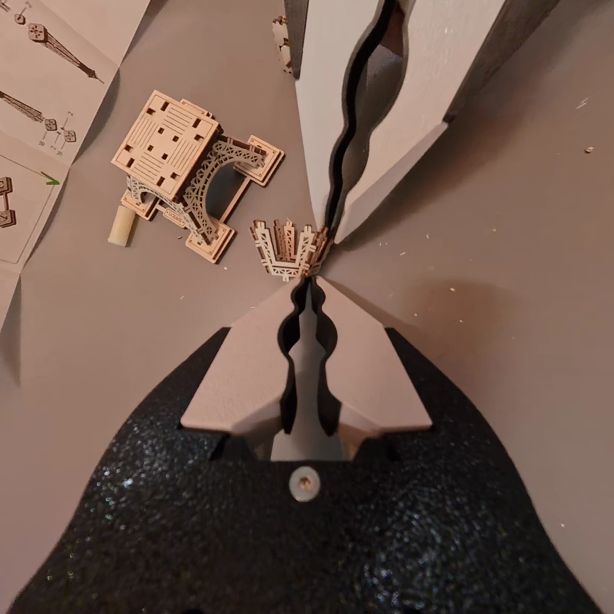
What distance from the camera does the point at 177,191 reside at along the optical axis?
0.439 ft

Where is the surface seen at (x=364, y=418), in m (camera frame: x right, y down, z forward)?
(0.015, 0.029, 0.066)

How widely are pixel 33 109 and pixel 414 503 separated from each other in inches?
11.02

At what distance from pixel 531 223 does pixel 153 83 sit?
263 millimetres

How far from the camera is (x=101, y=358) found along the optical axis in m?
0.175

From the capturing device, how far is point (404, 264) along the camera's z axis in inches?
5.91

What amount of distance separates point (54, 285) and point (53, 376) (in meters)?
0.064

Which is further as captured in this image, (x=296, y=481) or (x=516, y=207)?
(x=516, y=207)

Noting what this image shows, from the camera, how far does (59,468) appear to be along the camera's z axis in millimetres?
173

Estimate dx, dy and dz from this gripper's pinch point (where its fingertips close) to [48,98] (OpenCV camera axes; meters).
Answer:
(-0.168, -0.121, 0.015)

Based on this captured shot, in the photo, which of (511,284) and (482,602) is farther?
(511,284)

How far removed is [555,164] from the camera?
14.1 centimetres

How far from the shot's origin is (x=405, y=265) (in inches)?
5.91

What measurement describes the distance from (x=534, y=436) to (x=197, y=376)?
16.8 cm

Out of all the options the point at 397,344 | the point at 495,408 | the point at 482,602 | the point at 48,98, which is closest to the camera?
the point at 482,602

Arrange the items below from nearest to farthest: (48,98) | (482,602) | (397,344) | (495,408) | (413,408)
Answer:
(482,602)
(413,408)
(397,344)
(495,408)
(48,98)

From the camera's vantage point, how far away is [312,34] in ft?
0.308

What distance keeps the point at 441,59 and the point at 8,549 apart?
0.359m

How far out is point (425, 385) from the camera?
0.075 metres

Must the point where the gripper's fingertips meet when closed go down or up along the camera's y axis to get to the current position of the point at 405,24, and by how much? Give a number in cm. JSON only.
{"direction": "up", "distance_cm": 7.7}

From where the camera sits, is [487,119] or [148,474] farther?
[487,119]

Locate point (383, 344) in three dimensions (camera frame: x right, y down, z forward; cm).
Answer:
(2.7, 1.3, 8.9)

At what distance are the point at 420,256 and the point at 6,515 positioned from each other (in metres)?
0.323

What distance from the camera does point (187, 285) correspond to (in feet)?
0.557

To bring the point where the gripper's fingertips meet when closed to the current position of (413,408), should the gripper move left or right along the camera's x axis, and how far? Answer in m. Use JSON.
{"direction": "right", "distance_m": 0.028}

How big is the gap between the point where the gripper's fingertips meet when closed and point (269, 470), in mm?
111

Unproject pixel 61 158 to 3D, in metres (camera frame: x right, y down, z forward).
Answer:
(-0.175, -0.106, 0.184)
